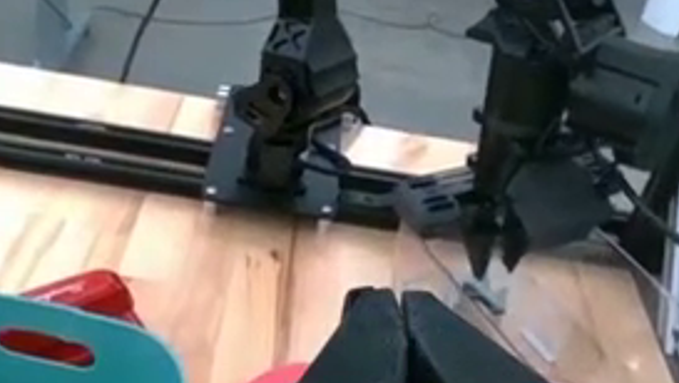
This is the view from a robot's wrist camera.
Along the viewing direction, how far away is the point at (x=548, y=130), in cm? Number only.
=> 56.5
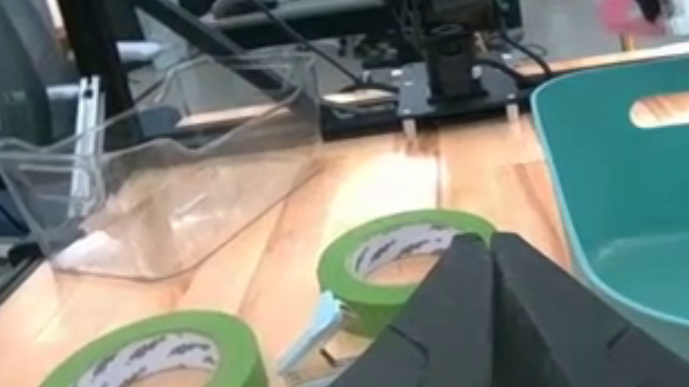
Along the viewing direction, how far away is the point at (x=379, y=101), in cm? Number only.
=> 82.0
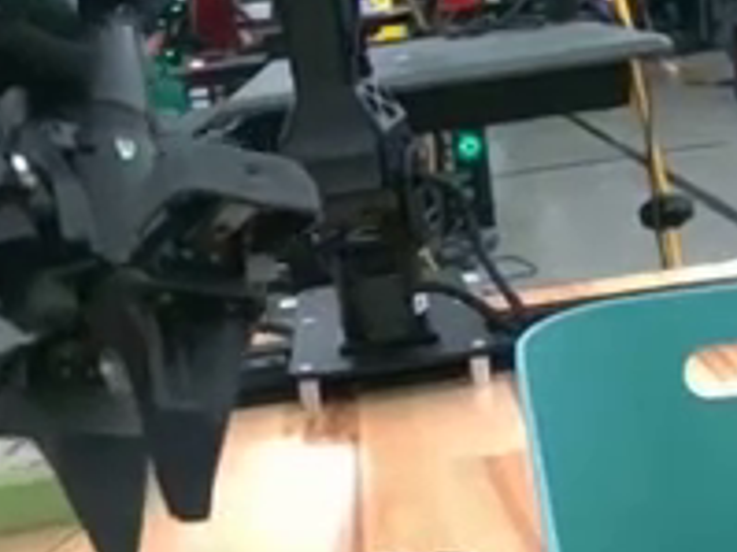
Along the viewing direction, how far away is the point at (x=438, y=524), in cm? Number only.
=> 56.6
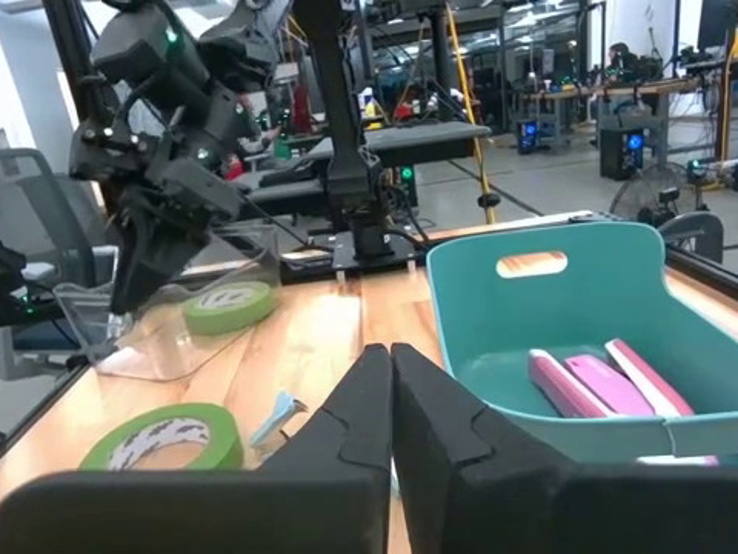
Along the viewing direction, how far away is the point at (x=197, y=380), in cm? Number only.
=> 51.9
